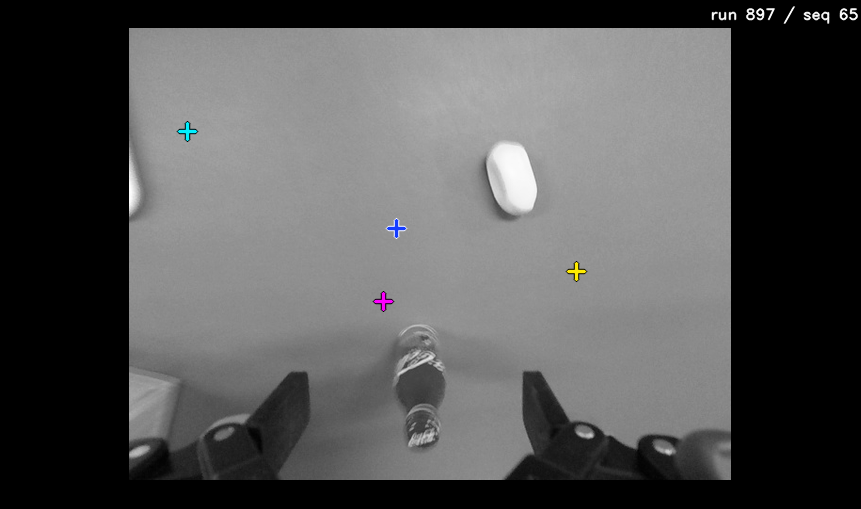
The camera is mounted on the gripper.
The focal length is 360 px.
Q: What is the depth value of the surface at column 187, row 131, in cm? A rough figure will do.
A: 41
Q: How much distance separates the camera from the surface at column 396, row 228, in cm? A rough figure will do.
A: 45
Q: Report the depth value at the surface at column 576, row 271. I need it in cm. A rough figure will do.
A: 47
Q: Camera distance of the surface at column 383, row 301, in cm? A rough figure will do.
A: 46
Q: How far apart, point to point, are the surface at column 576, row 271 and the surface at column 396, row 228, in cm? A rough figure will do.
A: 24
